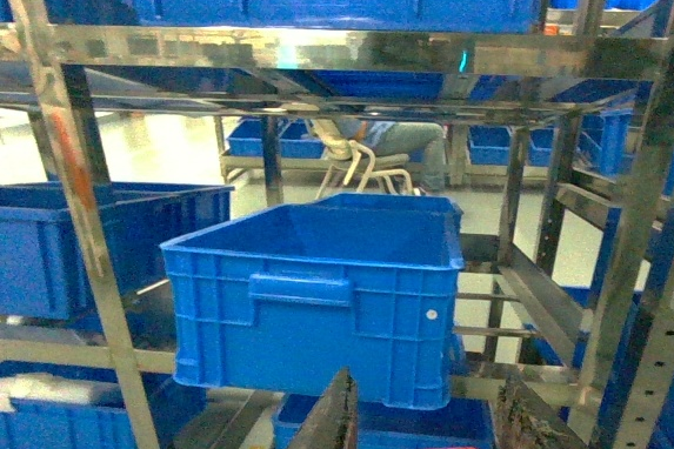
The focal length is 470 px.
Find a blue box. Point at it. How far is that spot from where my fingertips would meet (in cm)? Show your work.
Where the fingertips would meet: at (424, 385), depth ≈ 10.1 cm
Blue box: at (294, 293), depth ≈ 48.2 cm
Forward = object depth - fingertip depth = 48.2 - 10.1 = 38.1 cm
Right of the fingertips ≈ -9.8 cm
Down from the fingertips ≈ -0.8 cm
Total distance = √(forward² + right² + down²) = √(38.1² + (-9.8)² + (-0.8)²) = 39.3 cm
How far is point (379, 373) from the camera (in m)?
0.520
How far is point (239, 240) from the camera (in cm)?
68.7
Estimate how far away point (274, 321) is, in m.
0.511
